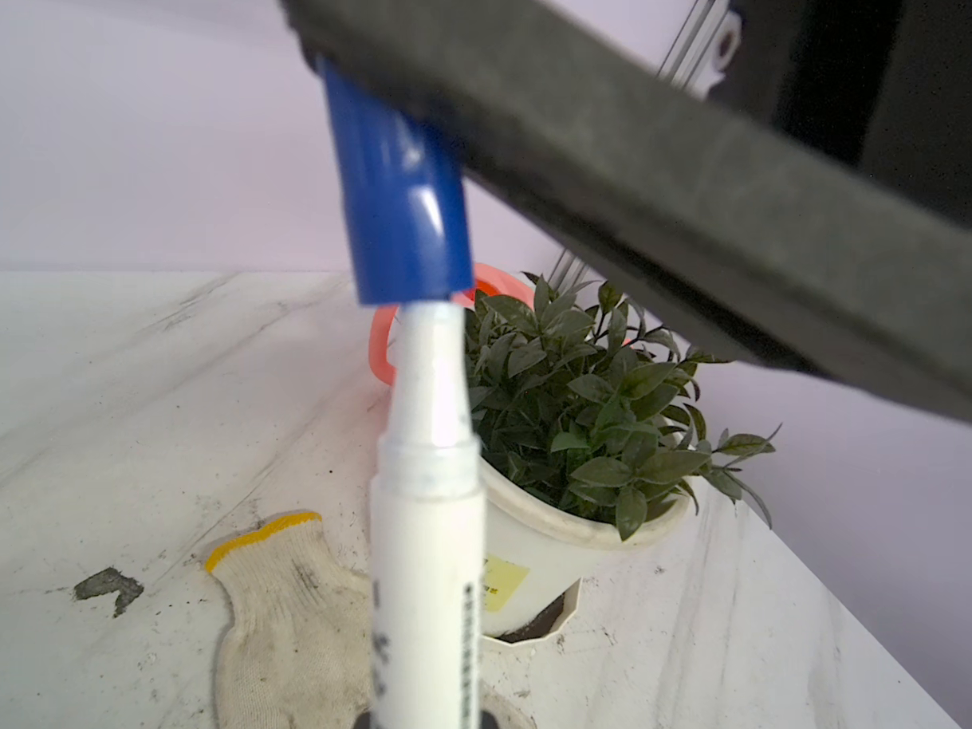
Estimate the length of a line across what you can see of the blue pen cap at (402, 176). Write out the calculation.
True span ≈ 1.2 cm
Opposite edges: (342, 186), (458, 167)
Span in pixels = √((458 - 342)² + (186 - 167)²) = 118 px
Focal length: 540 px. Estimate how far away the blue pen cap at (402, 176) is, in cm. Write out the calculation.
Depth = focal length × true span / span in pixels = 540 × 1.2 / 118 = 5.5 cm
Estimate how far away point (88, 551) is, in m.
0.299
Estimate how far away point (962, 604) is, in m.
0.500
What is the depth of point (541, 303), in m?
0.260
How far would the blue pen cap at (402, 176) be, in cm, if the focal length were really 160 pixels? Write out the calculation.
Depth = focal length × true span / span in pixels = 160 × 1.2 / 118 = 1.6 cm
